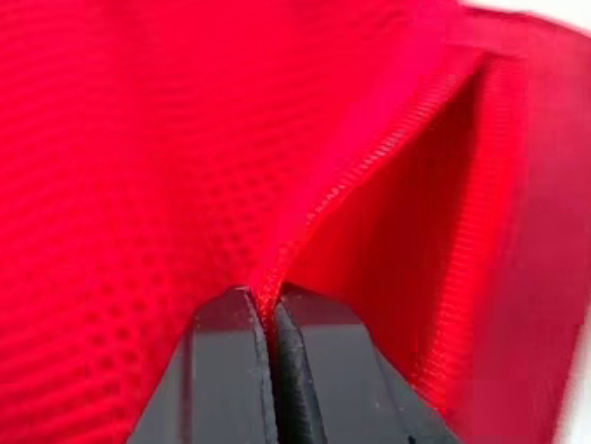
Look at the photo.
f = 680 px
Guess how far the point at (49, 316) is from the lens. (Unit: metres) Maybe 0.099 metres.
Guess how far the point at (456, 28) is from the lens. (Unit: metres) Maybe 0.127 metres.
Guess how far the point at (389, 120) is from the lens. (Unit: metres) Maybe 0.113 metres.
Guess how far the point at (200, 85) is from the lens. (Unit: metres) Maybe 0.129 metres.
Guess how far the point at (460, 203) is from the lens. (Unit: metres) Maybe 0.107 metres.
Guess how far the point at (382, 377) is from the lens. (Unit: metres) Maybe 0.069 metres.
